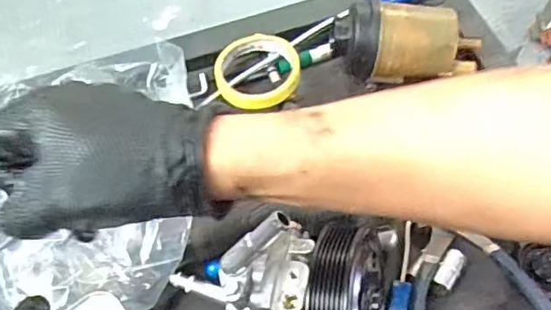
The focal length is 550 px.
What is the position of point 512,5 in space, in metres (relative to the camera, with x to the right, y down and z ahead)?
(0.821, -0.510, 1.996)

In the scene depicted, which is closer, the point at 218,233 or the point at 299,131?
the point at 299,131

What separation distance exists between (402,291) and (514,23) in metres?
1.795

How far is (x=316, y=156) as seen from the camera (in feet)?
0.840

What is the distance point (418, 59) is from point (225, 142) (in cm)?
36.3

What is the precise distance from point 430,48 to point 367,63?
6.3 centimetres

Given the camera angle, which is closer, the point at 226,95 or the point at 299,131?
the point at 299,131

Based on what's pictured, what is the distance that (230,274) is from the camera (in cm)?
41.1

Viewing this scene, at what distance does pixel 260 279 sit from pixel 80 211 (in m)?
0.193

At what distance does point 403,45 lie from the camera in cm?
56.4

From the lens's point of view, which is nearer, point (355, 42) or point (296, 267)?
point (296, 267)

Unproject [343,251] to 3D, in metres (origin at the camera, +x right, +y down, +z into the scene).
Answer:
(0.050, 0.071, 0.395)

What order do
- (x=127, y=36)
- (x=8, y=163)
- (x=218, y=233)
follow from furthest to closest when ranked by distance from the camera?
(x=127, y=36) > (x=218, y=233) > (x=8, y=163)

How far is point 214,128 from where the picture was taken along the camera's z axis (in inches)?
10.37

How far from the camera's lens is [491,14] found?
1.987 m

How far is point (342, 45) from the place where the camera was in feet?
1.904

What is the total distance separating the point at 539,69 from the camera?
256 millimetres

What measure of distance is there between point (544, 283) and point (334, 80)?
0.994 ft

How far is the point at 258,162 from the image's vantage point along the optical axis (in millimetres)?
261

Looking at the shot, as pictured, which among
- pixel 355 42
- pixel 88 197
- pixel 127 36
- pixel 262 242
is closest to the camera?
pixel 88 197

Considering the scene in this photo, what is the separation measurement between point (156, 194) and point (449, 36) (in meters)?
0.408

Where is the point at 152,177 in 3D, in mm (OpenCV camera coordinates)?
(-58, 11, 256)

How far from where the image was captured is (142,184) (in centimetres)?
25.6
